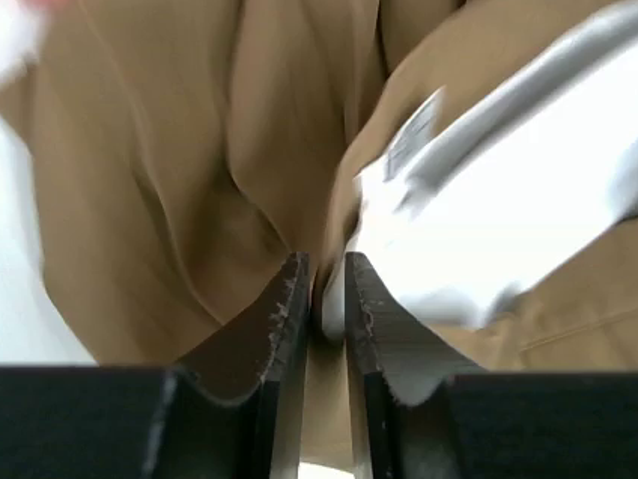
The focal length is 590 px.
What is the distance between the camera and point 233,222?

11.3 in

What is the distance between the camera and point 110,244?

10.8 in

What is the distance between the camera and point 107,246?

10.8 in

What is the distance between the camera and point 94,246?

10.8 in

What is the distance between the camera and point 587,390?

1.4 in

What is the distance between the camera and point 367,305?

4.3 in

